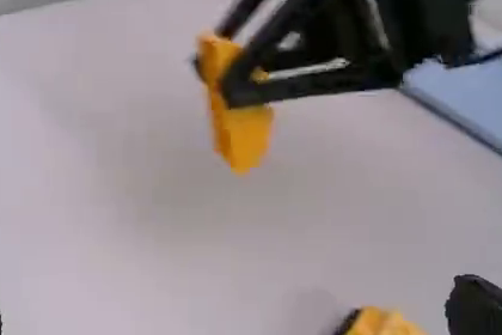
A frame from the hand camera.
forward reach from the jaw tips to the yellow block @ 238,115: 12 centimeters
